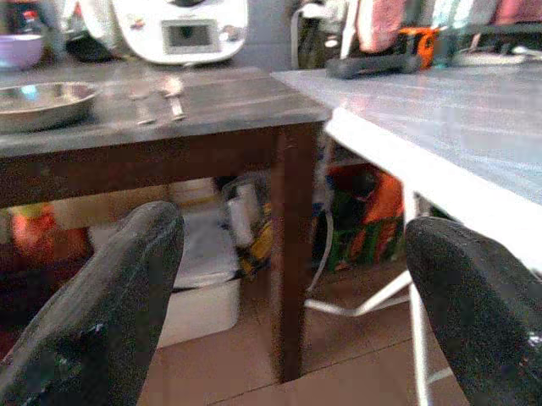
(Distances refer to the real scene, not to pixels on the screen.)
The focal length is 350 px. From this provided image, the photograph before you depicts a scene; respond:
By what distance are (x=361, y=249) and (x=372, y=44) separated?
666 millimetres

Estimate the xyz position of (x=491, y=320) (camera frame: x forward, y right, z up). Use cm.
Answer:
(6.6, 4.1, -2.2)

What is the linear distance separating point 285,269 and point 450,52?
64.6cm

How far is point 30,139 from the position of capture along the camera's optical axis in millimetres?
412

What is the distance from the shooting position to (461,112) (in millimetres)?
492

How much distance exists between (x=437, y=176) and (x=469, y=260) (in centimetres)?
30.0

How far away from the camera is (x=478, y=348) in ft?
0.232

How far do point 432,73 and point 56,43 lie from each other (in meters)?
0.927

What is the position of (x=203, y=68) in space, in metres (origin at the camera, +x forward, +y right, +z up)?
(0.790, -0.161, 0.310)

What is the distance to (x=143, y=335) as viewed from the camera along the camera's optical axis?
73 millimetres

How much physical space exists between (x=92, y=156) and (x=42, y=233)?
67.9 cm

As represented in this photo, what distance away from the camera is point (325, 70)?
2.592 feet

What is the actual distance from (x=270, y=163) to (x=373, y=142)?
17.9 cm

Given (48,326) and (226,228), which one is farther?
(226,228)

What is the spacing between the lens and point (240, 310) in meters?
1.107

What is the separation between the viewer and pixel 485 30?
0.926 metres

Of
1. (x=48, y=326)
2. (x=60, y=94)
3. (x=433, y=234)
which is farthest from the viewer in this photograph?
(x=60, y=94)

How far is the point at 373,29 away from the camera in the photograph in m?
0.751

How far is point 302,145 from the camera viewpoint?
54.1 centimetres

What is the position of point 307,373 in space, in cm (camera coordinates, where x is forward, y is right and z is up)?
(92.1, 8.9, -45.0)

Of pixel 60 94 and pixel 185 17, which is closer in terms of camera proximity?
pixel 60 94

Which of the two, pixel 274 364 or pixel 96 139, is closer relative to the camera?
pixel 96 139

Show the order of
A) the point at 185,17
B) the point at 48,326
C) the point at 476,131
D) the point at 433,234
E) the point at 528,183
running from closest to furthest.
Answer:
the point at 48,326 < the point at 433,234 < the point at 528,183 < the point at 476,131 < the point at 185,17
